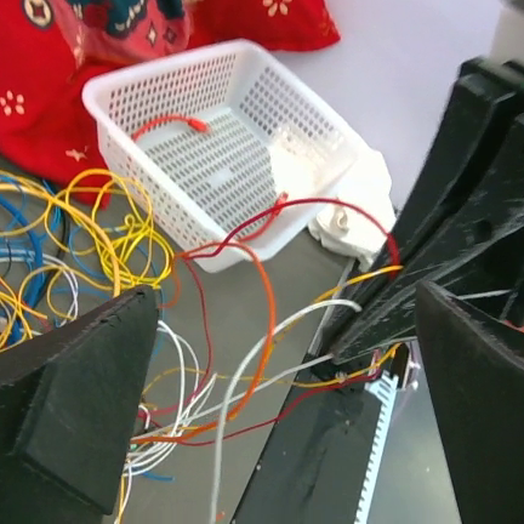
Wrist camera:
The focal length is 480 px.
- Find the true width of the white basket at pixel (278,141). Report lengths in inches.
= 9.1
- How far away does the white basket at pixel (278,141) sit from the point where this was shot? Report lengths in inches.
= 29.9
